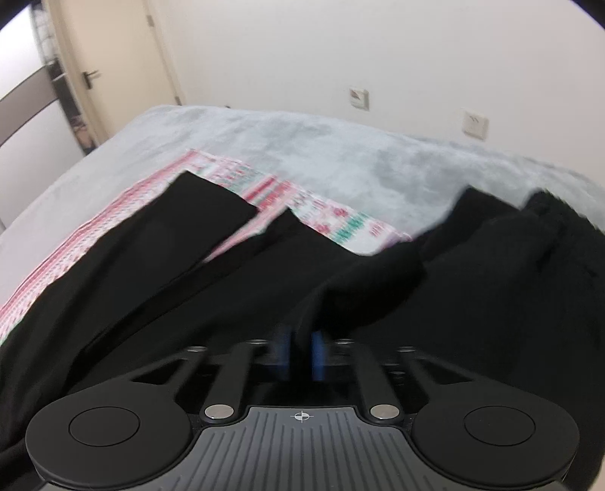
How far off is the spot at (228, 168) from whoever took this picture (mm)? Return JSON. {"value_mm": 429}
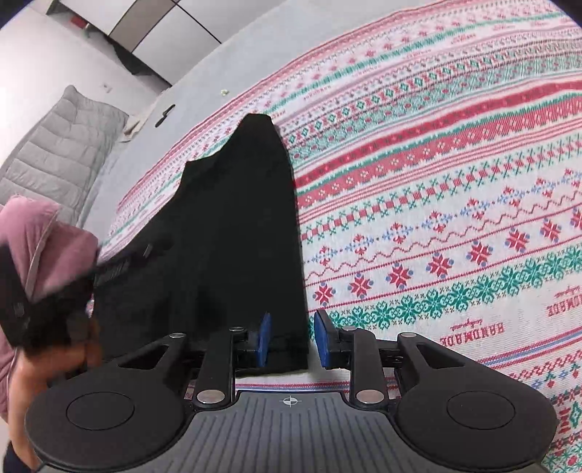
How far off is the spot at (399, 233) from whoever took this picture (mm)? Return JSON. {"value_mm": 178}
